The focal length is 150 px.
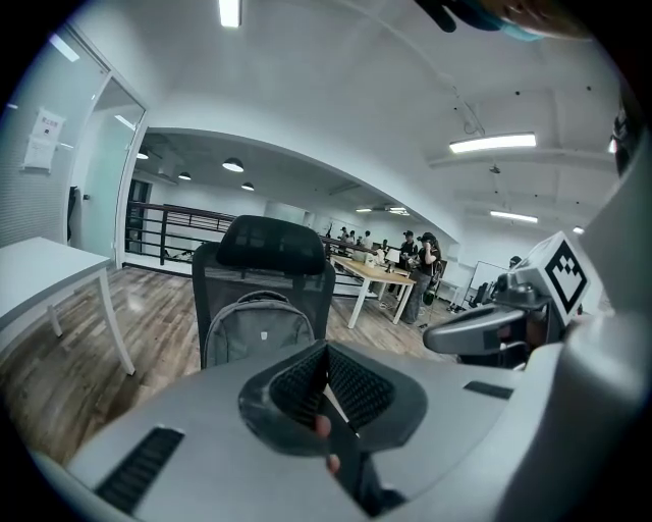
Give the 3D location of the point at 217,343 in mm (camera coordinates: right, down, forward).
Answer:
(-248, 186, 288)

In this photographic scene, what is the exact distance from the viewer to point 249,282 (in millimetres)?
469

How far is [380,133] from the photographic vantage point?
7.658ft

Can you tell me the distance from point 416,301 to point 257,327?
8.848ft

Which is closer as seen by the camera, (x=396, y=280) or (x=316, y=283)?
(x=316, y=283)

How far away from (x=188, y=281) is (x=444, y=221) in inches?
244.01

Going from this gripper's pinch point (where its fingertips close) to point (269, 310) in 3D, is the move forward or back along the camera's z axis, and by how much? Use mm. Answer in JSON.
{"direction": "forward", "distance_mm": 294}

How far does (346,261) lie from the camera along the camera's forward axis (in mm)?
2268

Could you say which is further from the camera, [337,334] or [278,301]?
[337,334]

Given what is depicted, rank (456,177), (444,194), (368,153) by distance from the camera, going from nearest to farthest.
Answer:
(368,153) < (456,177) < (444,194)

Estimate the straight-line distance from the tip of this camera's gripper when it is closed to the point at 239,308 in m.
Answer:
0.33

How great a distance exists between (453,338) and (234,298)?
520 mm

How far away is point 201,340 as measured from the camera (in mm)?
344

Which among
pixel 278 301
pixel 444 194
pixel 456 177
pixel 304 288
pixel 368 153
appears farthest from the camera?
pixel 444 194

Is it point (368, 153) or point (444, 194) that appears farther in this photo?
point (444, 194)

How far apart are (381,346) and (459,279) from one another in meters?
4.99

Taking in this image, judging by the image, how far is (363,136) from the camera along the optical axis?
228.2cm

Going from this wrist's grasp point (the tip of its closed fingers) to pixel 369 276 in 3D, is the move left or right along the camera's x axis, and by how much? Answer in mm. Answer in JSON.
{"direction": "right", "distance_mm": 506}

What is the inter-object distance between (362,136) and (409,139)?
1.11 meters

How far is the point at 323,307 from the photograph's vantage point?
59.9 centimetres

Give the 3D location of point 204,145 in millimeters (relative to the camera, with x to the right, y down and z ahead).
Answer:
(-3096, -3019, 2742)

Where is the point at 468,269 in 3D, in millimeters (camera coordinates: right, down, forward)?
(5045, 249, 4245)

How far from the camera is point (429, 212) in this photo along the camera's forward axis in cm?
355.1

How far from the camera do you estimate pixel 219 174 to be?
390.2 centimetres

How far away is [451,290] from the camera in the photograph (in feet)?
14.45

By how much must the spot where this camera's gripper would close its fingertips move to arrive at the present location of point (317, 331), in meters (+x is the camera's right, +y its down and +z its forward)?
(-0.037, 0.217, 0.458)

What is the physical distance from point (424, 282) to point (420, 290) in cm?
14.0
